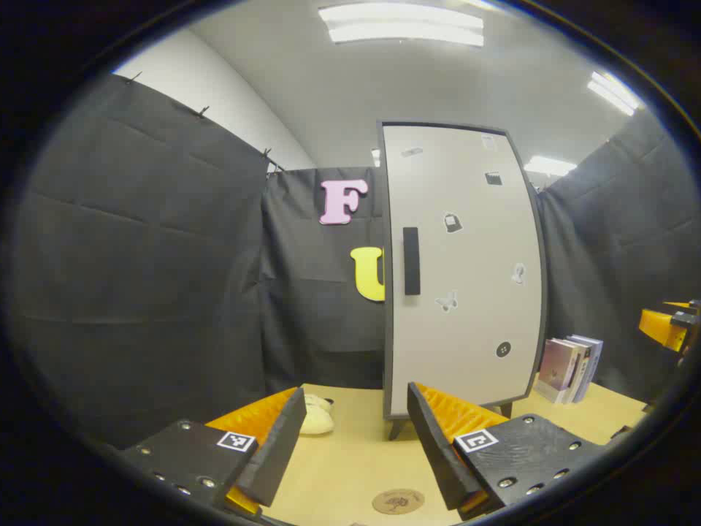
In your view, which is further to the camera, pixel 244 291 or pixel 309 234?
pixel 309 234

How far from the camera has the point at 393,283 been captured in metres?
0.504

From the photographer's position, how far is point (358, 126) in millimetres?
2831

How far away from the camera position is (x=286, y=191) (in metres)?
1.430

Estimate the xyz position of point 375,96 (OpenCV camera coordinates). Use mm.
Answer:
(312, -2360, 2211)

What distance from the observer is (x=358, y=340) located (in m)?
1.095

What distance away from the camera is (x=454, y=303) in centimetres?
47.7

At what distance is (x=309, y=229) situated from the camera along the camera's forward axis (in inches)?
53.15

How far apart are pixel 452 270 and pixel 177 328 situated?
970 millimetres

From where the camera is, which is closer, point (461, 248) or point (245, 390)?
point (461, 248)

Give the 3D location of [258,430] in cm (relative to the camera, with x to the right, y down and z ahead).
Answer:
(-4.7, 9.8, 8.4)

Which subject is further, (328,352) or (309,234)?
(309,234)

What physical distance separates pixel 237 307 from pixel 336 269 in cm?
57.0

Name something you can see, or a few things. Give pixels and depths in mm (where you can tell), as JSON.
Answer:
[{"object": "dark vertical handle", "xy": [411, 261], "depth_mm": 495}, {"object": "light wooden table", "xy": [353, 453]}, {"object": "round brown coaster", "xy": [398, 501]}, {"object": "tall pale cabinet", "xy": [463, 270], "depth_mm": 485}]

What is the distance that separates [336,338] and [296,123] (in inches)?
133.27

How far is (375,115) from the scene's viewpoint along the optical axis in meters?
2.554

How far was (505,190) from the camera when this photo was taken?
49.5 centimetres

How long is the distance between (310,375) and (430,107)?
3.299 metres
